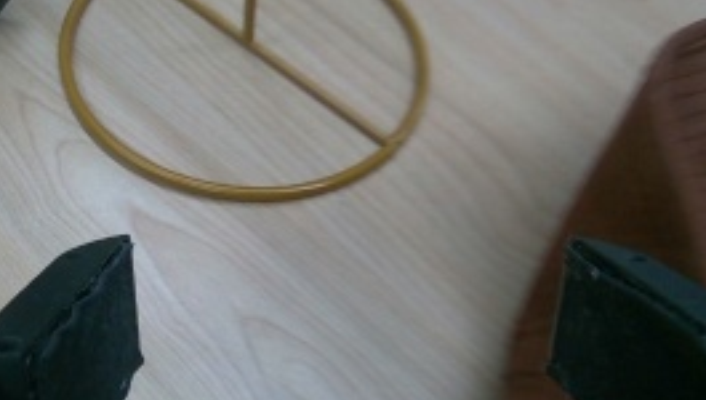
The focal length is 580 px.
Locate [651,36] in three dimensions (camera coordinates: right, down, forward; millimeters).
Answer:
(153, -84, 321)

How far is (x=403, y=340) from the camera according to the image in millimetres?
199

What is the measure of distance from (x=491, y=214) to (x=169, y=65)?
14.7 cm

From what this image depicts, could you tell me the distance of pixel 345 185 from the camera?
229 millimetres

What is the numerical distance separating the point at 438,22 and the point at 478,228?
0.377 ft

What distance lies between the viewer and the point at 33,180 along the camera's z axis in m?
0.201

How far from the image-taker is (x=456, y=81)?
10.76 inches

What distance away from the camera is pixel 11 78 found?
22.2cm

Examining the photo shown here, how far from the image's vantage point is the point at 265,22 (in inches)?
10.57

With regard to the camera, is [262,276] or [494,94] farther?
[494,94]

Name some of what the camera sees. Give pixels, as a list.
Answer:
- brim (694,180)

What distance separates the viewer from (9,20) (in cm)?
23.8

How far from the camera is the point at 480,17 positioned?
0.986ft

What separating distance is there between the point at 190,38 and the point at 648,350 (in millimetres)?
226

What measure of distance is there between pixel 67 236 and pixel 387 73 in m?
0.152

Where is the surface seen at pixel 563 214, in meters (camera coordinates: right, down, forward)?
(0.084, 0.006, 0.242)

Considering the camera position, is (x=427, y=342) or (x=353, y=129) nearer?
(x=427, y=342)

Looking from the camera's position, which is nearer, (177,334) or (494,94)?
(177,334)
